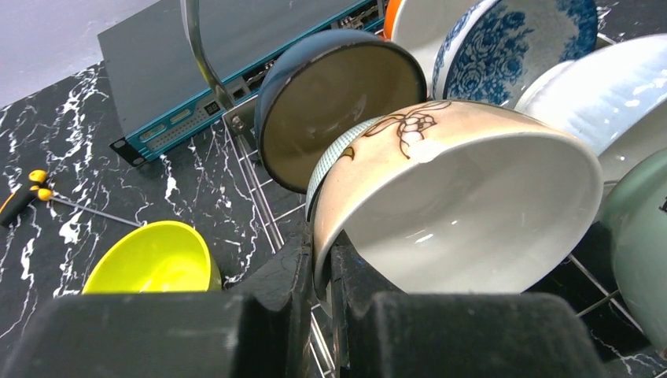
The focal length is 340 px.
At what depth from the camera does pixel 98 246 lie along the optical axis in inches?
14.17

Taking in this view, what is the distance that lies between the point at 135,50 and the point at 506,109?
0.526 metres

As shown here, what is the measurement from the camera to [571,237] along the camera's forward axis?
145mm

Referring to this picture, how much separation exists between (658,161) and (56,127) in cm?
66.7

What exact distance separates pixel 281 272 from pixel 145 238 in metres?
0.249

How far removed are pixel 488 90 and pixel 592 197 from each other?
171mm

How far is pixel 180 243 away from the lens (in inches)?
11.62

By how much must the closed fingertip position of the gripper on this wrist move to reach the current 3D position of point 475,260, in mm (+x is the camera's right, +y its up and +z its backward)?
(78, -17, -23)

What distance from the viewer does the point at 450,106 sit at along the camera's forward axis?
11.8cm

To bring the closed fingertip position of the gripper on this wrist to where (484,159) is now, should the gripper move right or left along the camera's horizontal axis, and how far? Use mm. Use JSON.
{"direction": "right", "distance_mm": 76}

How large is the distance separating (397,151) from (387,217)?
6.9cm

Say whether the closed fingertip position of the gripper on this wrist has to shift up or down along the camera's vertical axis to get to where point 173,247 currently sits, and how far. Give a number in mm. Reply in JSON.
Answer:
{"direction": "down", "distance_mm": 31}

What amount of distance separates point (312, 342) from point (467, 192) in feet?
0.543

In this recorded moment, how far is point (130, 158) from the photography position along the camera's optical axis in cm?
40.0

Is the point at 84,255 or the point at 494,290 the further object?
the point at 84,255

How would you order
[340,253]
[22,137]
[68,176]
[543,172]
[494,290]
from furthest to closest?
1. [22,137]
2. [68,176]
3. [494,290]
4. [543,172]
5. [340,253]

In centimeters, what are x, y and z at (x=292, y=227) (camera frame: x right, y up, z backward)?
(-3.3, -3.2, -31.6)

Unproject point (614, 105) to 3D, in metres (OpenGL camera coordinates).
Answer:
(0.125, 0.037, -0.146)

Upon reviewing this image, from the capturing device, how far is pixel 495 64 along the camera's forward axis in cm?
26.6

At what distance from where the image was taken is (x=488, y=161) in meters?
0.159

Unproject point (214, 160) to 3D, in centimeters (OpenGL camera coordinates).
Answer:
(-12.9, 3.7, -38.8)

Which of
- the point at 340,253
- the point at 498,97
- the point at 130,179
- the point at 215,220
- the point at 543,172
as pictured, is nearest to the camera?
the point at 340,253

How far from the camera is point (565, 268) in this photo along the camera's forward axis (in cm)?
24.3

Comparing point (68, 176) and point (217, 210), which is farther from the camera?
point (68, 176)

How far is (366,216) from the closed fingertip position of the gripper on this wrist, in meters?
0.029

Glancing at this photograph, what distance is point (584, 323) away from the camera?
0.223m

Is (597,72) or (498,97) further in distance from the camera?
(498,97)
